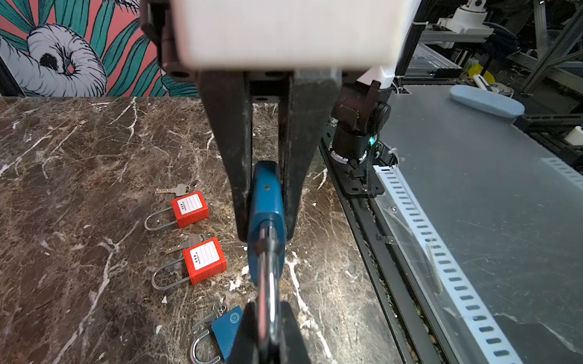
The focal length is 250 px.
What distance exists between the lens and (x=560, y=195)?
19.20 inches

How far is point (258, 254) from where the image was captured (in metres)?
0.09

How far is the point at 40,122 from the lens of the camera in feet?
1.50

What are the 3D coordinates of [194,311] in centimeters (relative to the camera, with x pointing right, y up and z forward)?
(-11.2, -13.8, 27.6)

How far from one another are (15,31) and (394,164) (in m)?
0.86

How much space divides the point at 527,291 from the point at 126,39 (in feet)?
2.78

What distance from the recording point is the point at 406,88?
29.02 inches

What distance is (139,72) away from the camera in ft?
1.95

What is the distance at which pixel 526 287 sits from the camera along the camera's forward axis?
35.3 centimetres

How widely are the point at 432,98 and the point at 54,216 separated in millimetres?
860

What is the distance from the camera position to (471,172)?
505 mm

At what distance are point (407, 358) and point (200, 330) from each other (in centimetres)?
22.3

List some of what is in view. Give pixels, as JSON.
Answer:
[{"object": "ring", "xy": [222, 307]}]

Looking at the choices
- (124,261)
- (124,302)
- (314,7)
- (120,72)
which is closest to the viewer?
(314,7)

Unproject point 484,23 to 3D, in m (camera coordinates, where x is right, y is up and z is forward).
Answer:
(0.814, 0.632, 1.112)

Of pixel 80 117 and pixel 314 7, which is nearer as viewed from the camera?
pixel 314 7

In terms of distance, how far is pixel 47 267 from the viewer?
0.922ft

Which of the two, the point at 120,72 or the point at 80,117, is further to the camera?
the point at 120,72
